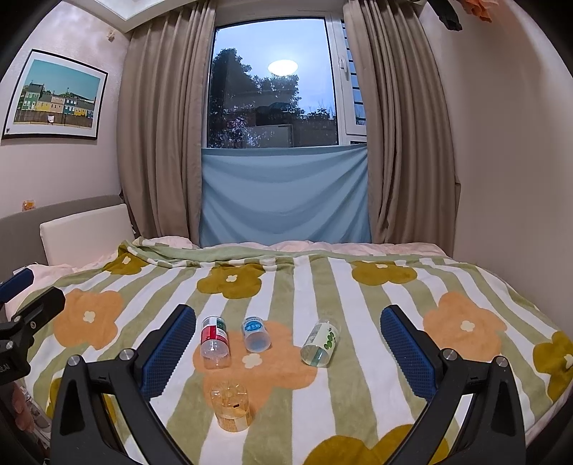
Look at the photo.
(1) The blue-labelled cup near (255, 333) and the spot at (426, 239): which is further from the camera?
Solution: spot at (426, 239)
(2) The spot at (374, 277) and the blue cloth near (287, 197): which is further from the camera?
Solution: blue cloth near (287, 197)
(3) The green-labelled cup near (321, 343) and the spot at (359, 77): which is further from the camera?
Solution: spot at (359, 77)
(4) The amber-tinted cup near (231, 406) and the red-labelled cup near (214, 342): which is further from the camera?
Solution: red-labelled cup
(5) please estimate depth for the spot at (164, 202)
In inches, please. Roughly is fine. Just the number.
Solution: 43
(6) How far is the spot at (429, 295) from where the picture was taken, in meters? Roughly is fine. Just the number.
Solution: 0.56
